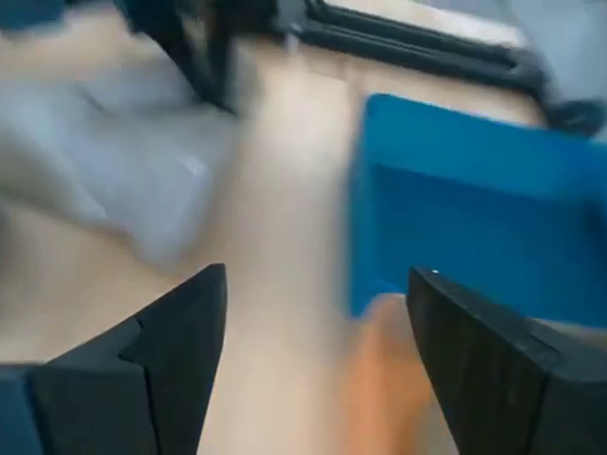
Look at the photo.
Prompt: Estimate the true distance between the spot at pixel [402, 432] and the spot at pixel [277, 151]. Report lengths in millimeters.
Response: My estimate is 241 millimeters.

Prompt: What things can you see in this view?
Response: Dark gripper fingers, a blue container, an orange object, a crumpled whitish-grey item, dark bars, a pale surface

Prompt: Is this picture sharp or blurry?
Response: Quite blurry

Prompt: Kindly provide the distance between the spot at pixel [13, 247] and the tray @ [506, 220]. Report lengths in millimeters.
Response: That's roughly 392 millimeters.

Prompt: Please compute the straight-line distance between the spot at pixel [560, 100] and the spot at pixel [541, 121]. Report lengths in millimeters.
Response: Somewhere around 28 millimeters.

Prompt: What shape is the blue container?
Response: It looks like a rectangular open box with rounded corners.

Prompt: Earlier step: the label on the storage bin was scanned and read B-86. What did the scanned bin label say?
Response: B-86

